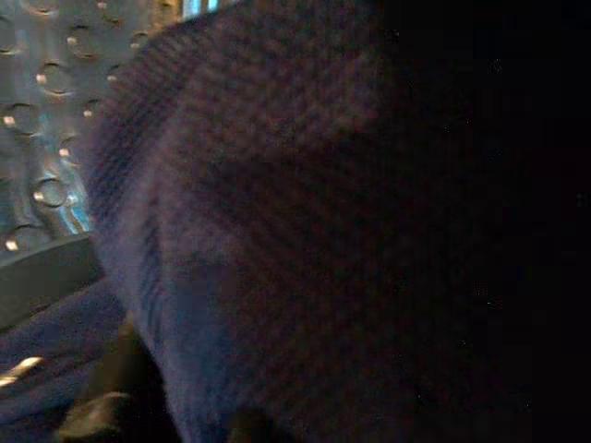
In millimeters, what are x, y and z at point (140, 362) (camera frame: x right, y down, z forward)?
(-26, 24, 63)

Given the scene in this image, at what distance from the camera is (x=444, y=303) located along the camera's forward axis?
0.06m

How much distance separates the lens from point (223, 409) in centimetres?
5.8

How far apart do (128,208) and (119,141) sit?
0.01 meters

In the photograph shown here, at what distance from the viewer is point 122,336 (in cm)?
6.5

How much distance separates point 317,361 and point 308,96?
4.2 cm

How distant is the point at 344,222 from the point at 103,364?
4.7 centimetres

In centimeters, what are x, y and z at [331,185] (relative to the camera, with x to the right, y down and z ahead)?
(0.5, -0.5, 5.8)

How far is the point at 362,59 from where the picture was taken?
5.7 centimetres

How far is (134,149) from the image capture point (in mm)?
63

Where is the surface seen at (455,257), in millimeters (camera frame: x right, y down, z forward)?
(25, 6, 58)

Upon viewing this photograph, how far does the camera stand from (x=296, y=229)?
2.33 inches

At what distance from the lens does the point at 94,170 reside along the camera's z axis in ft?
0.22

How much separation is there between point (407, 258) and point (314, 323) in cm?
1.8

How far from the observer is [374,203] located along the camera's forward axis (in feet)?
0.19

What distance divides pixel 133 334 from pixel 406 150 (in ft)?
0.18

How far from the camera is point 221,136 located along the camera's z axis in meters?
0.06

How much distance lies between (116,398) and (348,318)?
1.51 inches
